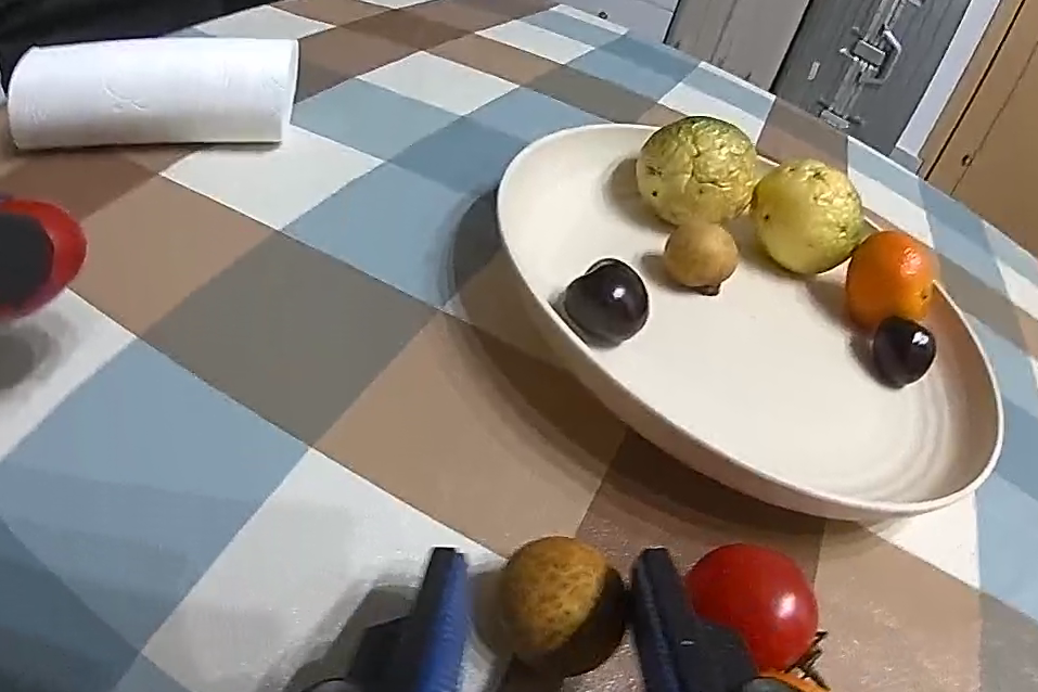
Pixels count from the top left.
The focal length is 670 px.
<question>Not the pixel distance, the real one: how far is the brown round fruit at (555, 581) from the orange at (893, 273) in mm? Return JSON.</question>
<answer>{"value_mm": 188}</answer>
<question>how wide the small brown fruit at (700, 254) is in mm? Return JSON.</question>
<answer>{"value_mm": 25}</answer>
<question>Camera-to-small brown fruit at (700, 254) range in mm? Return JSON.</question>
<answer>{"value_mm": 216}</answer>
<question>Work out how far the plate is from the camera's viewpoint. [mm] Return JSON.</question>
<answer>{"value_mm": 209}</answer>
